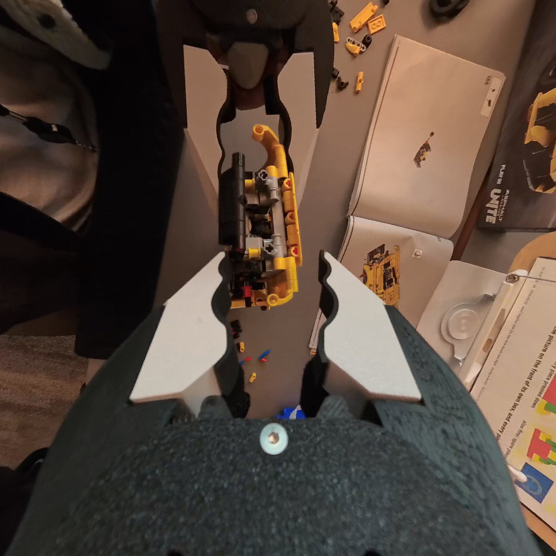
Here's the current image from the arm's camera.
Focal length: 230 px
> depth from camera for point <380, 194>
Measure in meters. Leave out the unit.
0.380
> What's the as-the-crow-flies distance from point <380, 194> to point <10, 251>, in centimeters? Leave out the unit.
47.9
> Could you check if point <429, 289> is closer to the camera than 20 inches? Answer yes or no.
yes
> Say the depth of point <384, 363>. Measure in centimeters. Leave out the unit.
6.9
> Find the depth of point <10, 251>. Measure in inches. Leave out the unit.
9.6
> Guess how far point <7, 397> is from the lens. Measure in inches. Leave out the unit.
45.0
